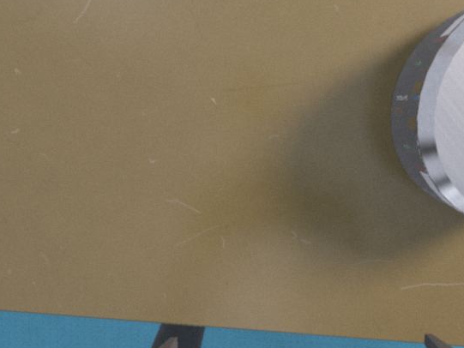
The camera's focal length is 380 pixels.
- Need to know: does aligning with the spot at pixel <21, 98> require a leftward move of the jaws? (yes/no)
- Yes.
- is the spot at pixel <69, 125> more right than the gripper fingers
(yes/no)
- No.
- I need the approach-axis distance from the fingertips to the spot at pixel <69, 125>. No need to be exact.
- That'd be 3 cm.
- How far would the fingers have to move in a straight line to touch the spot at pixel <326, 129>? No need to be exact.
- 9 cm.
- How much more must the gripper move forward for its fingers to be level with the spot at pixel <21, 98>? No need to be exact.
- 3 cm forward.
